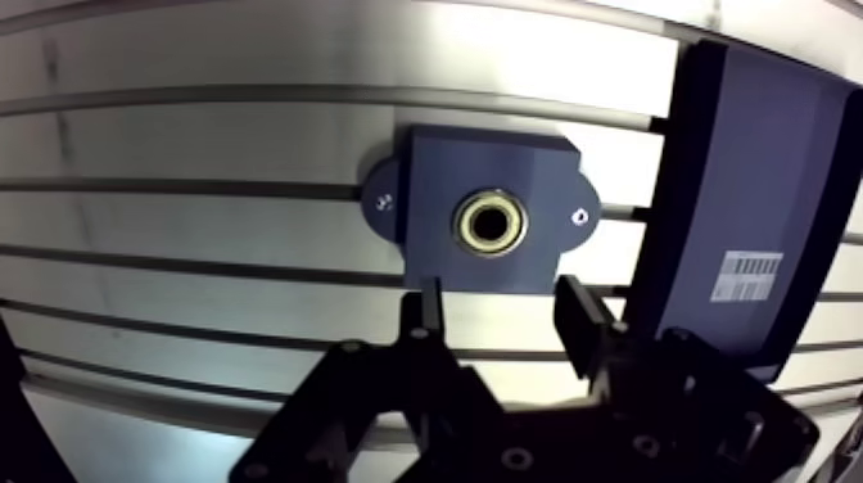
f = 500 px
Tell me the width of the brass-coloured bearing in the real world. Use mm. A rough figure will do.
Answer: Approx. 34 mm.
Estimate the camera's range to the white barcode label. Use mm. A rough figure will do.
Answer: Approx. 253 mm.
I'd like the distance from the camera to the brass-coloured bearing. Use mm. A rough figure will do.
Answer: Approx. 225 mm.
